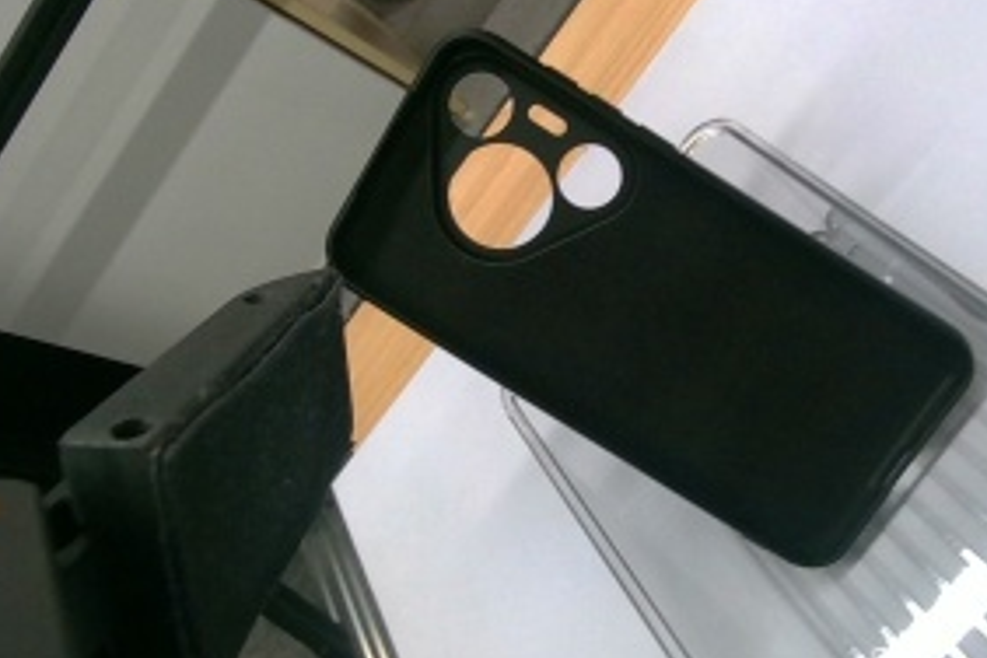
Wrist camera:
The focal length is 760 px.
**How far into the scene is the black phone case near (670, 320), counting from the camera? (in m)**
I'd say 0.205 m.

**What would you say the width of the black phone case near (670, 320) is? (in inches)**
Probably around 3.1 in.

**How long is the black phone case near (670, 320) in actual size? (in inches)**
Estimated 6.5 in.

